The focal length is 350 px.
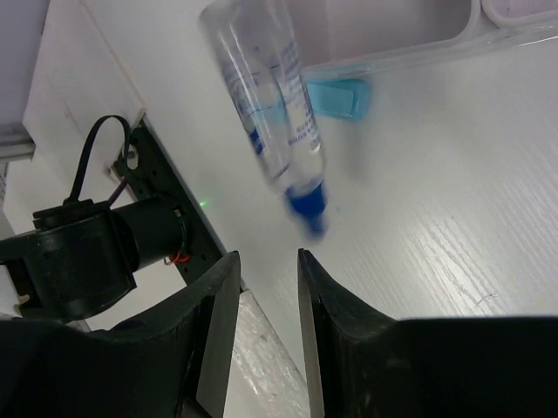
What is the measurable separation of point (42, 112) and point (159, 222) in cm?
32.4

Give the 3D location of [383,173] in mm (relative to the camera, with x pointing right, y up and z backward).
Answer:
(64, 24, -216)

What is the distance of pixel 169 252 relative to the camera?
33.1 centimetres

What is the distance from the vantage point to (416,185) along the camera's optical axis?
0.206 meters

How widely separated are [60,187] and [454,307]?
563 mm

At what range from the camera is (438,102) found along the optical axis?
7.27 inches

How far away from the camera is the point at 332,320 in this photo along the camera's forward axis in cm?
7.3

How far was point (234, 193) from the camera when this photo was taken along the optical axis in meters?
0.302

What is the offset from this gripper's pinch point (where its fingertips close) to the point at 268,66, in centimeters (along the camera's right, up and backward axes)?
(0.0, 8.3, -0.1)

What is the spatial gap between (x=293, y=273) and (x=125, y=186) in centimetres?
24.1

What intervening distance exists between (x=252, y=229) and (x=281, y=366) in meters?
0.143

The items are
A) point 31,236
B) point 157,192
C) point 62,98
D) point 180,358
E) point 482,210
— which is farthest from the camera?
point 62,98

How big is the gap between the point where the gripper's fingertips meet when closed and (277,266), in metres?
0.152

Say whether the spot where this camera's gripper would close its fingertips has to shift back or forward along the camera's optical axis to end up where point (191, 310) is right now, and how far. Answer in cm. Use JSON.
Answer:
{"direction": "back", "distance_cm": 6.6}

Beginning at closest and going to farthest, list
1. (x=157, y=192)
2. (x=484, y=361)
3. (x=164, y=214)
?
(x=484, y=361) → (x=164, y=214) → (x=157, y=192)

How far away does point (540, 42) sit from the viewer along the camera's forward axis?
153mm

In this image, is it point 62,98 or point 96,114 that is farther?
point 62,98

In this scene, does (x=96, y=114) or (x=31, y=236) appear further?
(x=96, y=114)

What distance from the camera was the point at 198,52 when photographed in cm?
27.7

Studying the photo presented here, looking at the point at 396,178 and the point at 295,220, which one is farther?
the point at 295,220

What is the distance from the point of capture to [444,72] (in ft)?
0.587

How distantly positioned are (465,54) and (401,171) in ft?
0.228

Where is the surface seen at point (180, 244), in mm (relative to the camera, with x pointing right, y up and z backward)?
(-98, -32, -340)

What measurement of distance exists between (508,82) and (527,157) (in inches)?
1.48

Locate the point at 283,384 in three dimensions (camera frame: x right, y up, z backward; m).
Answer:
(0.003, -0.174, -0.344)

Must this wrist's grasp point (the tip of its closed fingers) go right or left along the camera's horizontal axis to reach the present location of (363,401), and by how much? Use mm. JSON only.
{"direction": "right", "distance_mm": 16}

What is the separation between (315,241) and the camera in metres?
0.266
